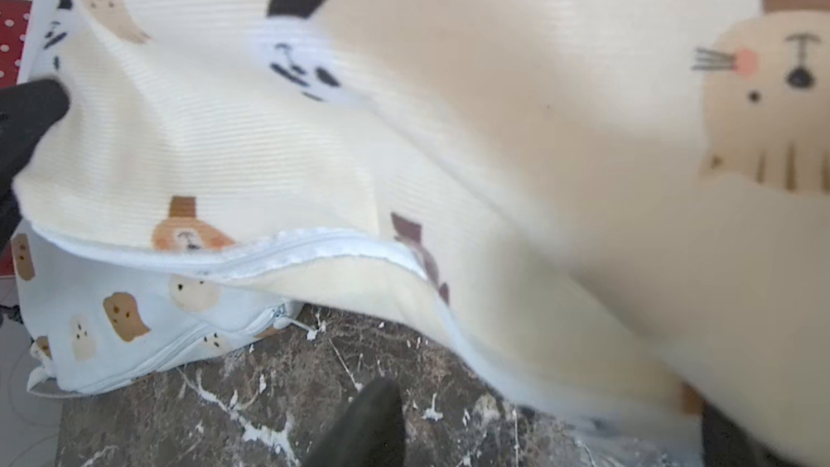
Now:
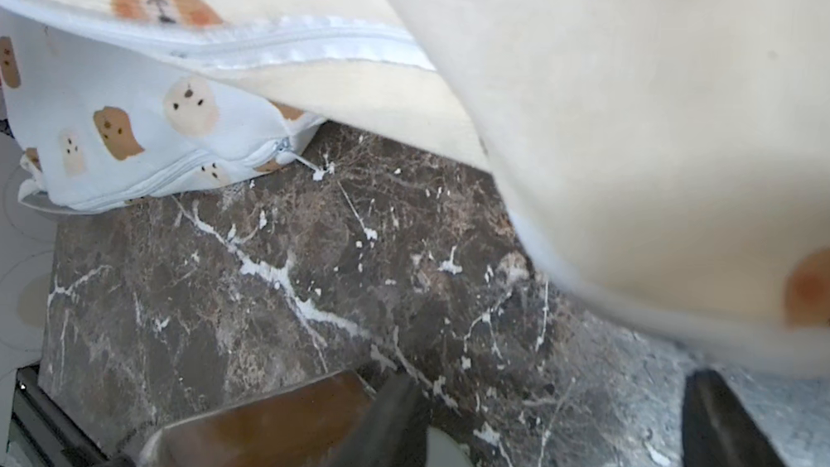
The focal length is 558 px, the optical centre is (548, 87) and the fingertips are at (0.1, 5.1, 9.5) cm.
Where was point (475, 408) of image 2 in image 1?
out of view
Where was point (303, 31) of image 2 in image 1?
[297, 240]
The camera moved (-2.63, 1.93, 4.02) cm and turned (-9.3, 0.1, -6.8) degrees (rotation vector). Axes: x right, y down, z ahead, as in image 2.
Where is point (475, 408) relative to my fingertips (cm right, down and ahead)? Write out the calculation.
Same point in image 1: out of view, so can't triangulate
Estimated depth ~ 22.2 cm
Right of the camera ~ -2.9 cm
Down from the camera ~ 12.0 cm
Offset = (right, down, depth) - fingertips = (-2.9, 12.0, 22.2) - (0.1, 5.1, 9.5) = (-3.0, 6.9, 12.7) cm
Is that point where the fingertips would close? no
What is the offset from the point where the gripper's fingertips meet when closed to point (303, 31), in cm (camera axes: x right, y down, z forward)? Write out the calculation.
Same point in image 1: (297, 240)
Lens distortion: small, but non-square pixels can throw off triangulation
Estimated depth ~ 13.2 cm
Right of the camera = (x - centre x) * depth / focal length = (303 - 548) * 13.2 / 558 = -5.8 cm
Down from the camera = (y - centre y) * depth / focal length = (31 - 87) * 13.2 / 558 = -1.3 cm
Offset = (right, down, depth) - fingertips = (-5.8, -1.3, 13.2) - (0.1, 5.1, 9.5) = (-5.9, -6.4, 3.7) cm
Is that point where the fingertips would close? no
